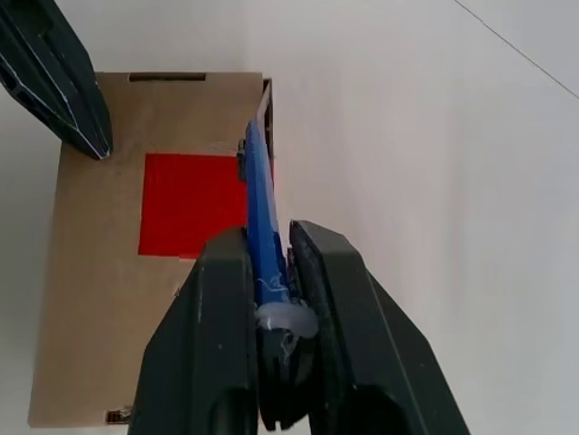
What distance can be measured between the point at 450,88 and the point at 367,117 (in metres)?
0.06

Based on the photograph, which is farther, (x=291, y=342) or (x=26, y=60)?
(x=26, y=60)

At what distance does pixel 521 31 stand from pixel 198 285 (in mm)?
332

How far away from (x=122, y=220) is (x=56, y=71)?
2.30 inches

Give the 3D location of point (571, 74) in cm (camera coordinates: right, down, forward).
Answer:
(18.4, -9.4, 31.6)

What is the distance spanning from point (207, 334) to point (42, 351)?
4.69 inches

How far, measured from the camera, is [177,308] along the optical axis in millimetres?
68

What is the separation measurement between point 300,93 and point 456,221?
0.12 metres

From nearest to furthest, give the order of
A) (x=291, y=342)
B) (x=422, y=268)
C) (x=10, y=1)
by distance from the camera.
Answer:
(x=291, y=342) < (x=10, y=1) < (x=422, y=268)

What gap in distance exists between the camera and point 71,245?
0.17 meters

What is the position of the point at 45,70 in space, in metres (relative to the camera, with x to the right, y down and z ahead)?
(-0.085, -0.051, 0.155)

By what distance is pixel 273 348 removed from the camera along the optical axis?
0.07 metres

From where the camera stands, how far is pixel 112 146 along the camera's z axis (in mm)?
178

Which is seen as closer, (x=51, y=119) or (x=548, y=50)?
(x=51, y=119)

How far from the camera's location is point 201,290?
68mm

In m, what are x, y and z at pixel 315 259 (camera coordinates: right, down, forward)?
(0.004, 0.007, 0.078)

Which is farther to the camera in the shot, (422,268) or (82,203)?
(422,268)

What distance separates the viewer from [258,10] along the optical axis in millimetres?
296

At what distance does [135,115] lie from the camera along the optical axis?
185 mm

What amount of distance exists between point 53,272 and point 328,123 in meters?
0.18

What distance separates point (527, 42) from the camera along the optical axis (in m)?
0.32

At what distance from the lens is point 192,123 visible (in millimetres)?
186

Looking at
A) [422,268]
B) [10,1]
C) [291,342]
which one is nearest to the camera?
[291,342]
